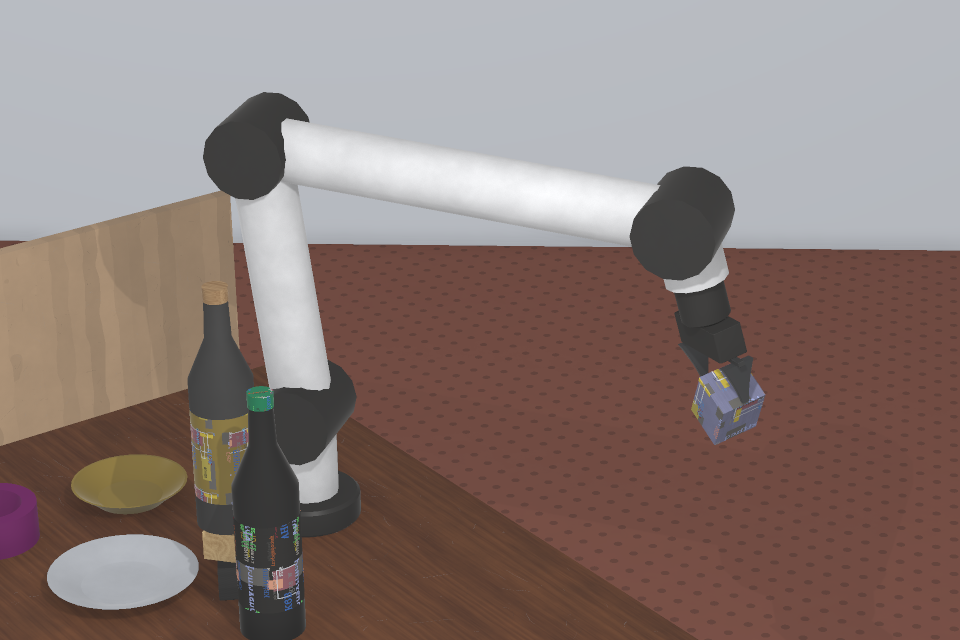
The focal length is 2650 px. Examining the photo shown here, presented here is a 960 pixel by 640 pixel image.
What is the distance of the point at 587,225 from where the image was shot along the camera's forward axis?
2987 mm

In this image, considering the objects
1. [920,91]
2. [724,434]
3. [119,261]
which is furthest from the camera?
[920,91]

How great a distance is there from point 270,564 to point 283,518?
0.058 m

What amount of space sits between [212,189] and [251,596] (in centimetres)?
285.4

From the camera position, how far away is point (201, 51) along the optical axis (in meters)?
5.650

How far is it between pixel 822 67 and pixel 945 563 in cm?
144.3

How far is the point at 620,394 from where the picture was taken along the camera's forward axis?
16.728ft

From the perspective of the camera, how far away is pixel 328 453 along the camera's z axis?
324.7 centimetres

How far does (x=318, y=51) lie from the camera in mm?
5632

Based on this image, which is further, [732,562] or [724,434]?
[732,562]

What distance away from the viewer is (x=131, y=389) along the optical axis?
12.178 ft

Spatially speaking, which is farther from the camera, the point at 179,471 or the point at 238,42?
the point at 238,42

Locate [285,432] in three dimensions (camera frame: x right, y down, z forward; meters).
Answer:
(-0.235, 0.136, 3.208)

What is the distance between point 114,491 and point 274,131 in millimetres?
573

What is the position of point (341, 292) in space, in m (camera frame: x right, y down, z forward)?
(-0.291, -0.058, 5.569)

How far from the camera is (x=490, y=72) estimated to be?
5.625m

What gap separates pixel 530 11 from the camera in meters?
5.564
